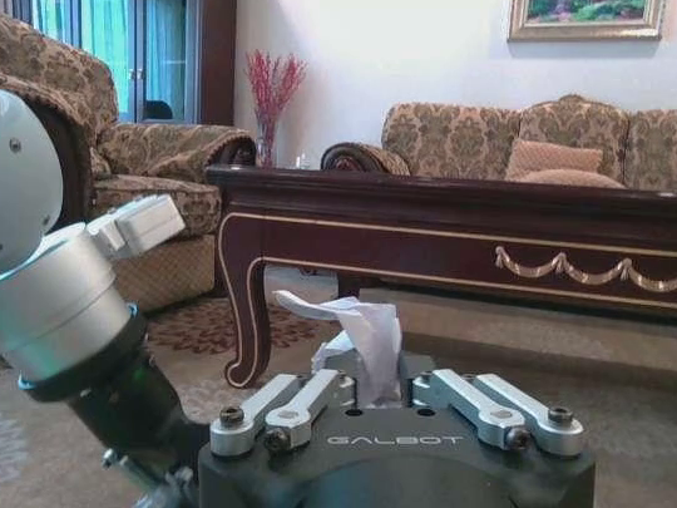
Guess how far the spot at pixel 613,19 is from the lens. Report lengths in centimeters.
265
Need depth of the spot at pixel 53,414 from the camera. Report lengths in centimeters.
100
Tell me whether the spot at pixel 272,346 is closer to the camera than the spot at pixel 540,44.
yes
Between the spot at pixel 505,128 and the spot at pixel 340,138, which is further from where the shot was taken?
spot at pixel 340,138
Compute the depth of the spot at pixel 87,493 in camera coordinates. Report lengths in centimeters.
76
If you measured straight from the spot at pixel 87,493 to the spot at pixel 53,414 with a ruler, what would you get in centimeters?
30
